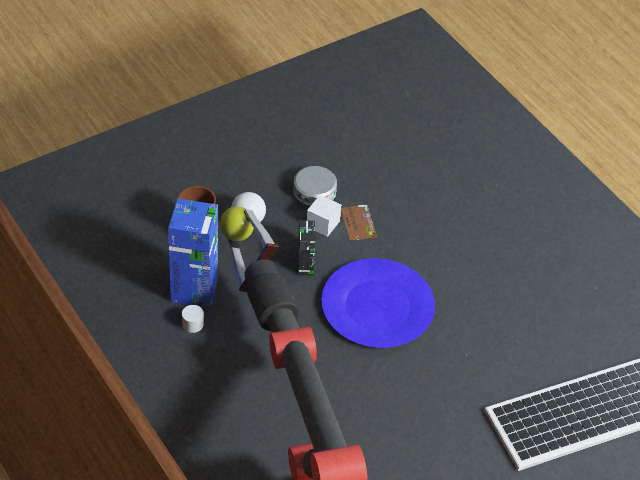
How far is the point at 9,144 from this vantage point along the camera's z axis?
374.5 cm

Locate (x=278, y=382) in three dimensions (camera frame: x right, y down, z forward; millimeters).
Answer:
(-73, 251, 2464)

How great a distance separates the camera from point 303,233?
8.521ft

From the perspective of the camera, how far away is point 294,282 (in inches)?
102.99

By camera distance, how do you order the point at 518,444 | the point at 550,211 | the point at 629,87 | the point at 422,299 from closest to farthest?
the point at 518,444
the point at 422,299
the point at 550,211
the point at 629,87

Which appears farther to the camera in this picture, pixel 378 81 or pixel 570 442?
pixel 378 81

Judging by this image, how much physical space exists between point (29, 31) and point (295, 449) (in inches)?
87.65

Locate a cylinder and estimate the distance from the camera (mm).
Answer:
[192,318], 2507 mm

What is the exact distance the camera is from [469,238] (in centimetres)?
271.2

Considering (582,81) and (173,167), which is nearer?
(173,167)

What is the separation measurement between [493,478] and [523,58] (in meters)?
1.989

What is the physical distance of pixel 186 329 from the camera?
252.4 centimetres

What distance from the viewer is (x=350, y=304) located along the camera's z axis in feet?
8.476

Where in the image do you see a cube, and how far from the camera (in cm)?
(324,215), 266.7 cm

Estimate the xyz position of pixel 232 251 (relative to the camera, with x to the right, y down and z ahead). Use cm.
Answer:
(-16.1, 2.1, 257.1)

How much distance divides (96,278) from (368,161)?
611mm

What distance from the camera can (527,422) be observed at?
2417 mm

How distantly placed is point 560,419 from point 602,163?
1532mm

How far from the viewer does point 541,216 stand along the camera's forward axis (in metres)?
2.761
